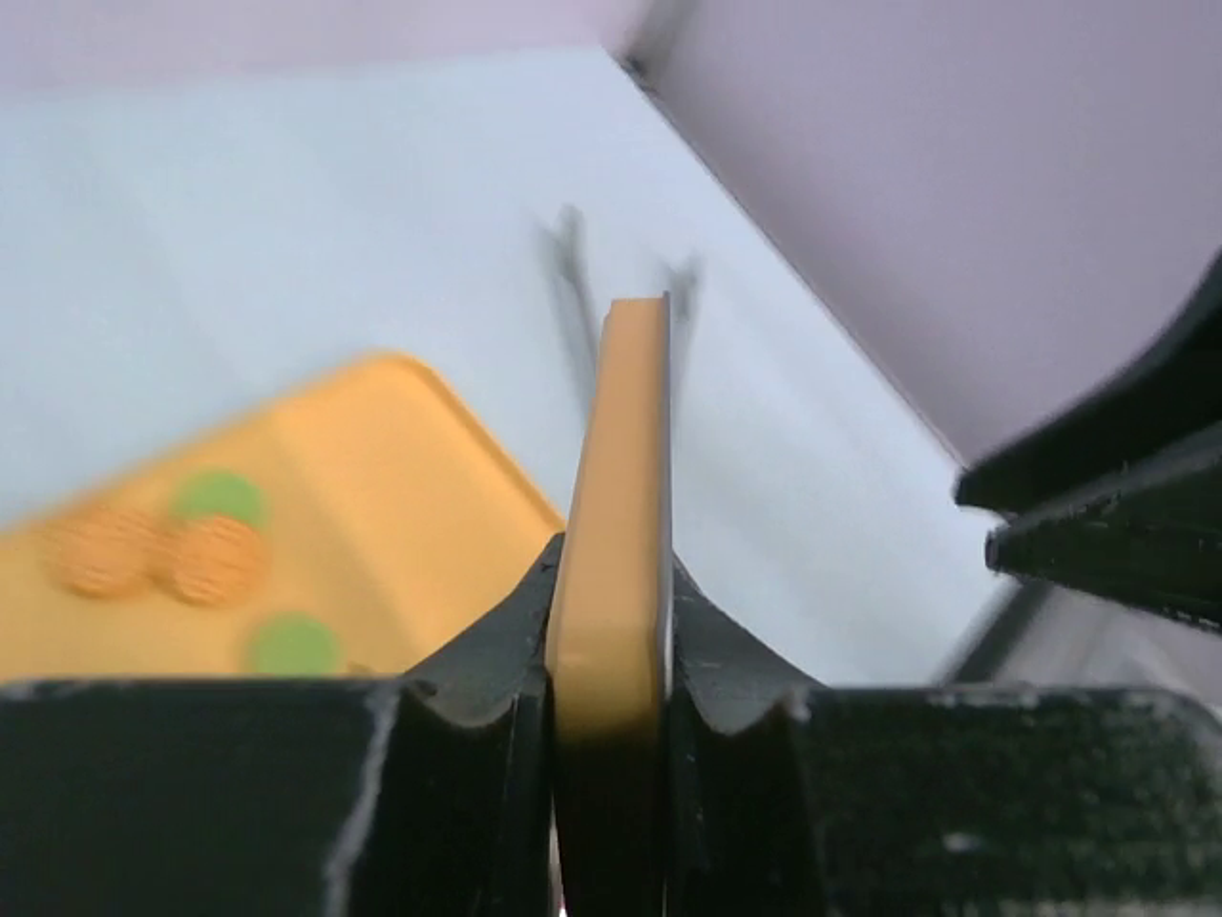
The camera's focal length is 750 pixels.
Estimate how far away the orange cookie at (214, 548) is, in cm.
41.8
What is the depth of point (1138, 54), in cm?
57.1
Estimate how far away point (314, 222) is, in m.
0.554
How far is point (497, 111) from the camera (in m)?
0.704
